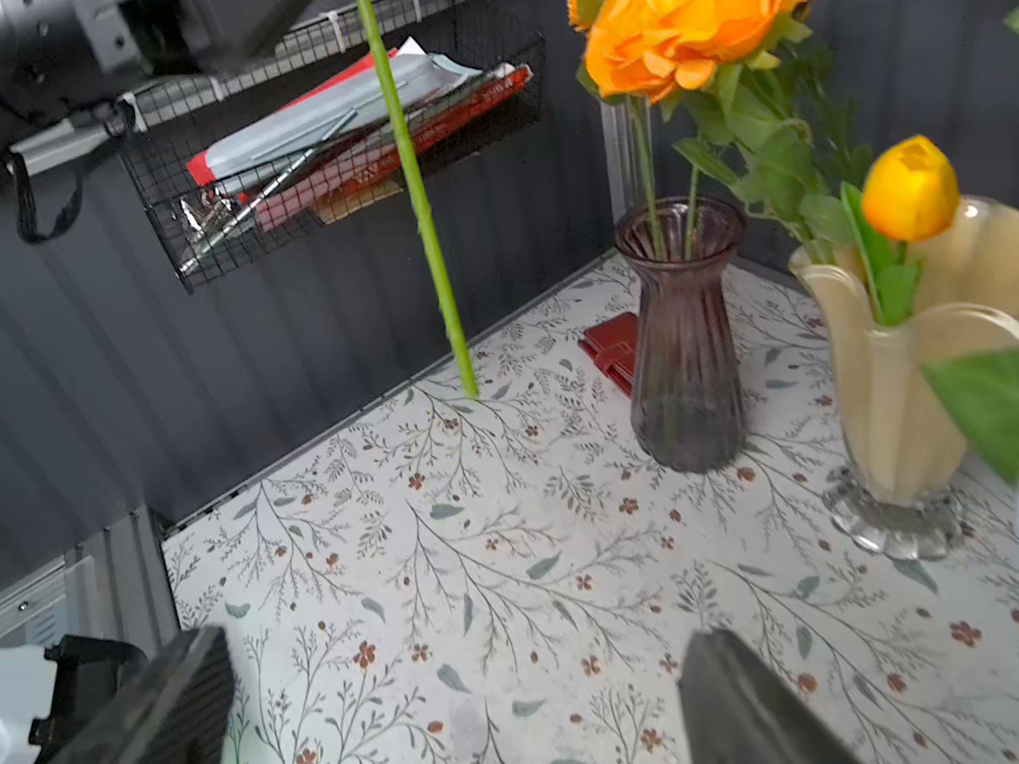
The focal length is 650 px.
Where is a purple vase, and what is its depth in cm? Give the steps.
Position in the image: (685, 379)
Opposite edges: (680, 200), (680, 471)
Size in pixels = 471 − 200 = 271 px
True size ≈ 22.2 cm
Distance from the camera = focal length × true size / size in pixels = 650 × 22.2 / 271 = 53.2 cm
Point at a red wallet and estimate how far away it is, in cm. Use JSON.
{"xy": [608, 343], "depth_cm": 72.0}
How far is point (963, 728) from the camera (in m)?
0.39
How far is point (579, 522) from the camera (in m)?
0.57
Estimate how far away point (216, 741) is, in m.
0.10
